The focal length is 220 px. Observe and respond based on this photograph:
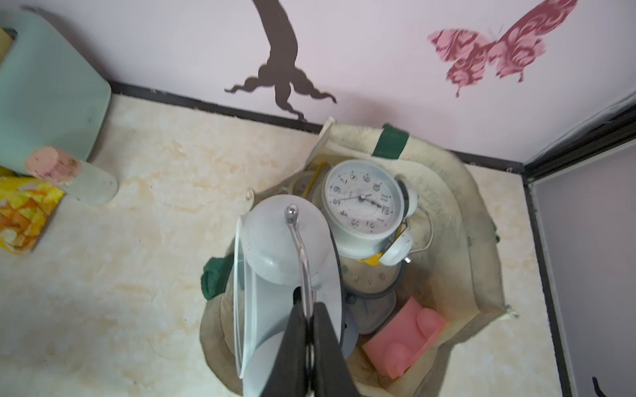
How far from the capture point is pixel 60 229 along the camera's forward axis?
0.404m

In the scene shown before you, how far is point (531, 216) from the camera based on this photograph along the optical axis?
51.6cm

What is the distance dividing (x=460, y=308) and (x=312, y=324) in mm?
259

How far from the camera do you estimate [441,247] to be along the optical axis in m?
0.295

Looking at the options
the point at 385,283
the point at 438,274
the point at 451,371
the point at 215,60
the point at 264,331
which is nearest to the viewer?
the point at 264,331

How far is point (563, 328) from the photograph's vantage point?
437mm

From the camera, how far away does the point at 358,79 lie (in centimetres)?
42.8

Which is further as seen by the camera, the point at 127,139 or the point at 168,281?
the point at 127,139

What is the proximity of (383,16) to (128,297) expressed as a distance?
0.584 m

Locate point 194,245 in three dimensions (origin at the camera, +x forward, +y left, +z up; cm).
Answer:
(41.0, 21.2, -9.4)

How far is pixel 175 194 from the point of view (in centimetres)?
44.1

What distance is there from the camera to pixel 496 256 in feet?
0.728

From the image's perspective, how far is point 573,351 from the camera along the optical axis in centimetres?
41.8

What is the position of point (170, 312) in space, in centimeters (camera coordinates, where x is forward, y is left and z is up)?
(37.1, 23.2, -19.0)

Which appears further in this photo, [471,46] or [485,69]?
[485,69]

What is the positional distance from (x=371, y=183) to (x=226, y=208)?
293 millimetres

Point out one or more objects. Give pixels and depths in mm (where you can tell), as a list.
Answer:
- pink block (403, 337): 294 mm
- white round twin-bell alarm clock (286, 260)

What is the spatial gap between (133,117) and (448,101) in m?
0.669
